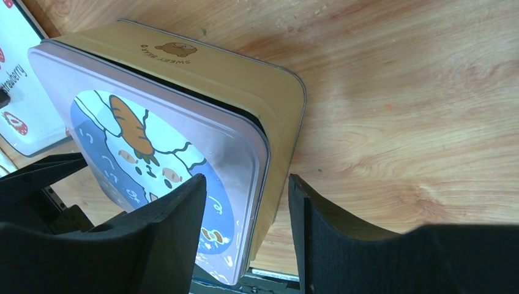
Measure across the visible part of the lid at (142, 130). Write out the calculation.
True size ≈ 17.9 cm
Opposite edges: (32, 48), (255, 215)
Apparent size = √((255 - 32)² + (215 - 48)²) = 279 px
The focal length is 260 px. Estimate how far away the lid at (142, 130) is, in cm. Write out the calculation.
Depth = focal length × true size / apparent size = 260 × 17.9 / 279 = 16.7 cm
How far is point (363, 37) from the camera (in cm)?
14.5
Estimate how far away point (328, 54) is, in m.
0.16
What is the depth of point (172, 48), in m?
0.18
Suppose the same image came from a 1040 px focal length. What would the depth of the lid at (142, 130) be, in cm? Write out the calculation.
Depth = focal length × true size / apparent size = 1040 × 17.9 / 279 = 66.7 cm
